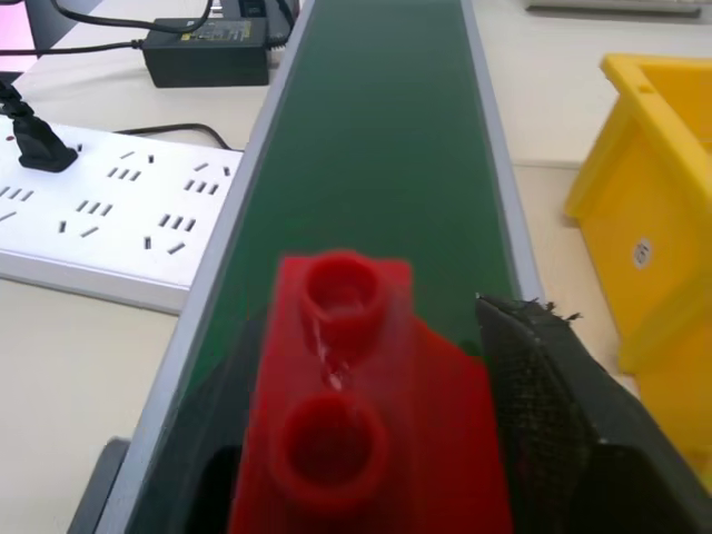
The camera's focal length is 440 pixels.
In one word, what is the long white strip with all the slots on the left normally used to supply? Electricity
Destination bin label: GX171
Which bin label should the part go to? Bin GX171
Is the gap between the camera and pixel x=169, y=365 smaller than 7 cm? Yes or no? no
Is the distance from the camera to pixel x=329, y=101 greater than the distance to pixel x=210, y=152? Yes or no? no
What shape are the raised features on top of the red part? They're round, ring-like studs with hollow centres.
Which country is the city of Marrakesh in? Morocco
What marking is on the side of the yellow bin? There's a small pale round mark on its side.
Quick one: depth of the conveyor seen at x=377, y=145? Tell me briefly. About 16.0 cm from the camera.
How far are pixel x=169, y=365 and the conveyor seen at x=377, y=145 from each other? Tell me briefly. Estimated: 10.3 cm.
